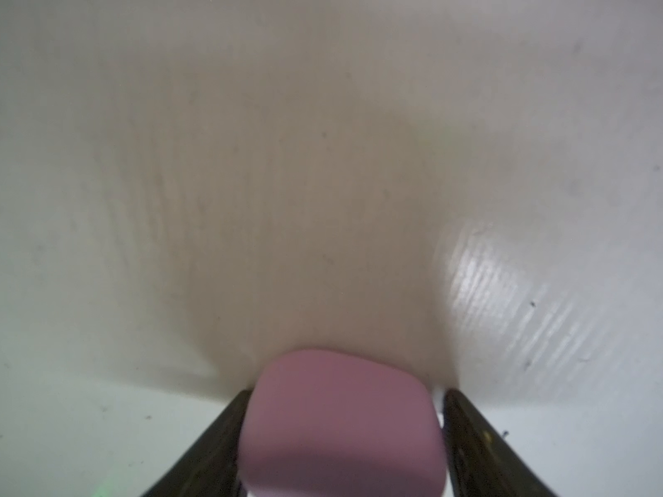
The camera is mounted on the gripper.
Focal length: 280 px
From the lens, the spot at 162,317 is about 3.4 in away.
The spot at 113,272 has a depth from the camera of 3.1 in.
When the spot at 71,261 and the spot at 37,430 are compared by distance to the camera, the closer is the spot at 71,261.
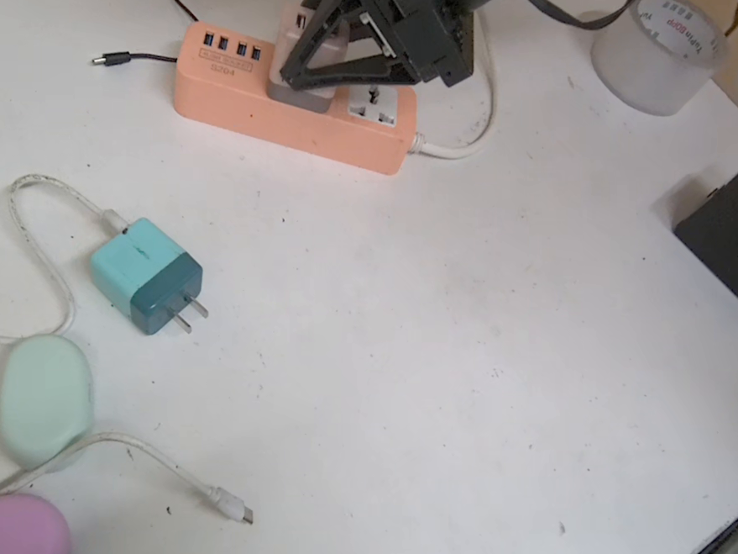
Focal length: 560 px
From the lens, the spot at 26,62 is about 13.8 in away.
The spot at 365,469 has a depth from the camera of 11.3 in.
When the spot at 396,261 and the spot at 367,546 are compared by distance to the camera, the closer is the spot at 367,546.
